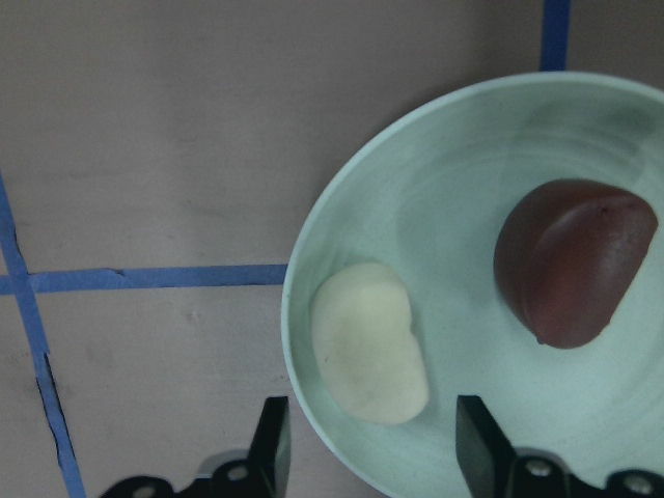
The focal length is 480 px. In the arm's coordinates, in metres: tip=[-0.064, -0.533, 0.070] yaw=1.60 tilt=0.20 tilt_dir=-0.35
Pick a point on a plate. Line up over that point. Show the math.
Plate: pixel (420, 202)
Where the gripper would land: (372, 376)
Offset right in the image ≈ 0.020 m
Offset up in the image ≈ 0.062 m
Image right, in the arm's axes = (cos(yaw), sin(yaw)) = (cos(1.60), sin(1.60)) = (-0.029, 1.000)
Image up, in the arm's axes = (-sin(yaw), cos(yaw)) = (-1.000, -0.029)
Move = offset right · image right + offset up · image up = 0.020 · (-0.029, 1.000) + 0.062 · (-1.000, -0.029) = (-0.063, 0.018) m
Target = tip + move = (-0.064, -0.533) + (-0.063, 0.018) = (-0.127, -0.515) m
Length of the move = √((-0.063)² + 0.018²) = 0.066 m
Already lined up (within 0.02 m)? 0.066 ≥ 0.02, so no
